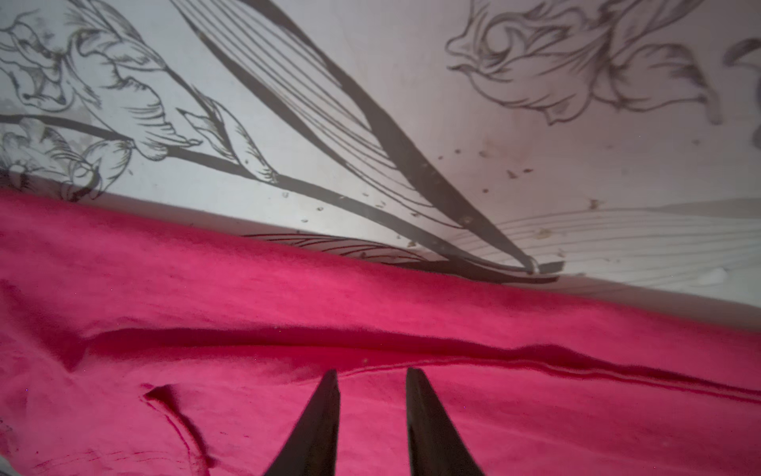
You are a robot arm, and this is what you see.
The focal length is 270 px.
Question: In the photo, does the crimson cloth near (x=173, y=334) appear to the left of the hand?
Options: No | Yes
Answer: Yes

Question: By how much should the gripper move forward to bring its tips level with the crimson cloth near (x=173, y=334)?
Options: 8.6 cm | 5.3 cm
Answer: 5.3 cm

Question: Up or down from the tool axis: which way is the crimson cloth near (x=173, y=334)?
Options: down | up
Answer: down

